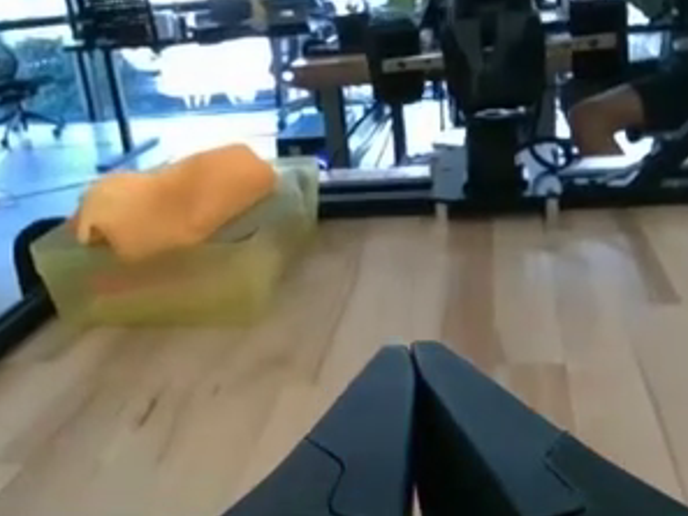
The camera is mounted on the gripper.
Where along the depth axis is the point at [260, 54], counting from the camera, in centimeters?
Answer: around 430.7 centimeters
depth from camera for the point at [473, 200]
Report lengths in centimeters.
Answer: around 75.5 centimeters
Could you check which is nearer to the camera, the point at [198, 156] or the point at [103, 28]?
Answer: the point at [198, 156]
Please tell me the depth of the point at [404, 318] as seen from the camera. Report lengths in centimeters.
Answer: around 55.4 centimeters
